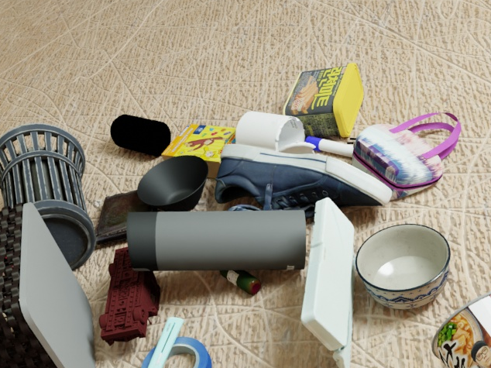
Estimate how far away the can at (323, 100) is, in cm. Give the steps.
Opposite edges: (286, 100), (363, 100)
Physical size parallel to the image plane ≈ 13.0 cm
Size in the image = 363 − 286 = 77 px
Focal length ≈ 710 px
Distance from the camera = focal length × physical size / size in the image = 710 × 13.0 / 77 = 119.9 cm
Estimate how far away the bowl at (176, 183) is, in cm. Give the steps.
Opposite edges: (138, 183), (205, 183)
Physical size parallel to the image plane ≈ 10.9 cm
Size in the image = 205 − 138 = 67 px
Distance from the camera = focal length × physical size / size in the image = 710 × 10.9 / 67 = 115.5 cm
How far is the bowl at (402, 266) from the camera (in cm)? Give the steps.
Opposite edges: (355, 266), (449, 266)
Physical size parallel to the image plane ≈ 11.9 cm
Size in the image = 449 − 355 = 94 px
Distance from the camera = focal length × physical size / size in the image = 710 × 11.9 / 94 = 89.9 cm
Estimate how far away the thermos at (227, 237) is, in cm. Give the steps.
Opposite edges: (127, 241), (306, 239)
Physical size parallel to the image plane ≈ 24.8 cm
Size in the image = √((306 − 127)² + (241 − 239)²) = 179 px
Distance from the camera = focal length × physical size / size in the image = 710 × 24.8 / 179 = 98.4 cm
